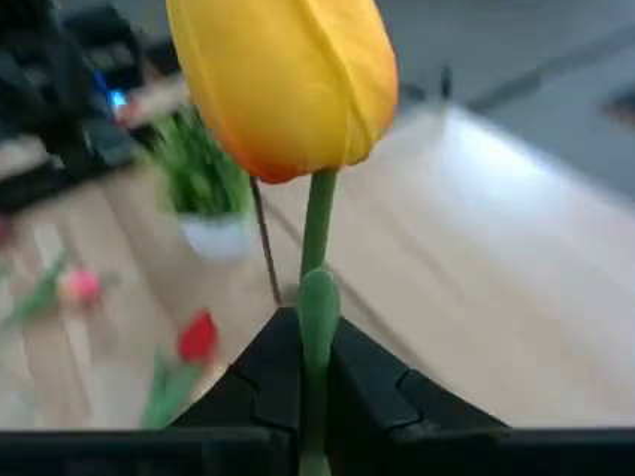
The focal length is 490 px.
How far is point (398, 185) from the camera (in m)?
0.370
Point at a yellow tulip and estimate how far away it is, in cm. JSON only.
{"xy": [284, 51], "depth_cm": 8.1}
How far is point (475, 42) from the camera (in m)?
2.449
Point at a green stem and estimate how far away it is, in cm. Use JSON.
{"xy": [324, 178], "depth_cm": 9.4}
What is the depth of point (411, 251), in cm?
32.4
